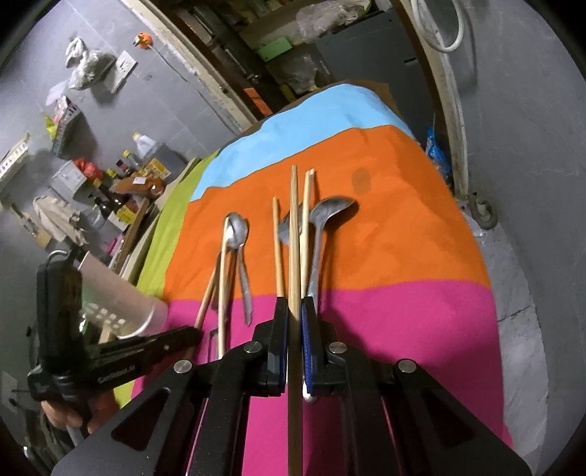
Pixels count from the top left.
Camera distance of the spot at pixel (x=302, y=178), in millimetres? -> About 243 millimetres
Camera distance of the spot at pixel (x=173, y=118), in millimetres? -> About 642 millimetres
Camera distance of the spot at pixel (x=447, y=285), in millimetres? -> About 105 millimetres
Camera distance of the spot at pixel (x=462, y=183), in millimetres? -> About 783 millimetres
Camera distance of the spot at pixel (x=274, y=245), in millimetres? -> About 199 millimetres
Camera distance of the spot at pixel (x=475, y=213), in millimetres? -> About 748 millimetres
